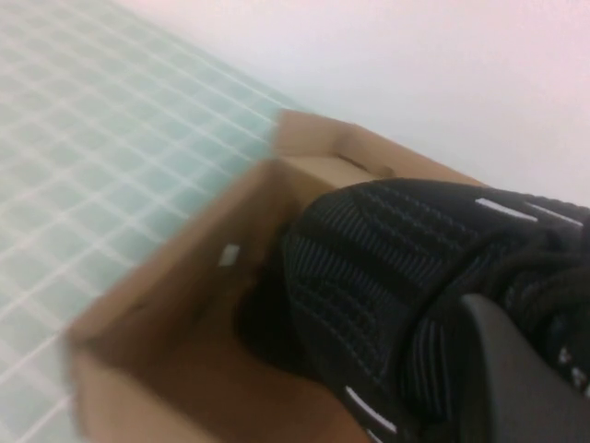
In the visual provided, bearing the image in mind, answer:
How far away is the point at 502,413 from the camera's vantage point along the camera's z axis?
47 mm

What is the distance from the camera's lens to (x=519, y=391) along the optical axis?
0.047 meters

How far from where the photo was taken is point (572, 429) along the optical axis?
0.048m

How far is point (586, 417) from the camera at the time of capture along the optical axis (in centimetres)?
4.8

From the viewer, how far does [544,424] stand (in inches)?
1.87

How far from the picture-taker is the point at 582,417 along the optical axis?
0.048 metres
